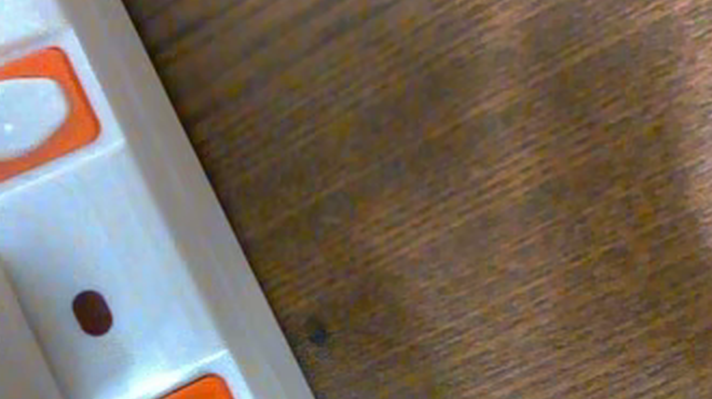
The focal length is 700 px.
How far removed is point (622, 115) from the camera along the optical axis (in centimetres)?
10.8

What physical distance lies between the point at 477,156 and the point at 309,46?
35 millimetres

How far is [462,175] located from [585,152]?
21 millimetres

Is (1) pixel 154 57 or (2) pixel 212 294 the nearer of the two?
(2) pixel 212 294

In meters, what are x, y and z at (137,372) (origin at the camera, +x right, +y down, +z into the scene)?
(-0.031, 0.025, 0.110)

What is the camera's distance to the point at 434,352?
0.120 m

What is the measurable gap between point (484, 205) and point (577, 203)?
1.6cm

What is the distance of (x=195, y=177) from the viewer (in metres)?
0.124

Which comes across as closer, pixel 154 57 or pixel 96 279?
pixel 96 279

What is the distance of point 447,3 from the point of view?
0.117m

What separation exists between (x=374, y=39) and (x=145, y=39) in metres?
0.042

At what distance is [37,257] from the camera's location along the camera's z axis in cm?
11.3

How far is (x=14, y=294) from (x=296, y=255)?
0.137 ft

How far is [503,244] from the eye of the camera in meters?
0.116

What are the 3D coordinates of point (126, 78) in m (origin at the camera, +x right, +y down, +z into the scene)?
(-0.036, -0.019, 0.119)

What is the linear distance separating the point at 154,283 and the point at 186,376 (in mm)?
15

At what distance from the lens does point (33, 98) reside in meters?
0.113

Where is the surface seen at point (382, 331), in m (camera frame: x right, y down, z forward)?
(0.005, 0.023, 0.123)

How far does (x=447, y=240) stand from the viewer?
119 mm

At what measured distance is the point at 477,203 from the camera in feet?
0.383
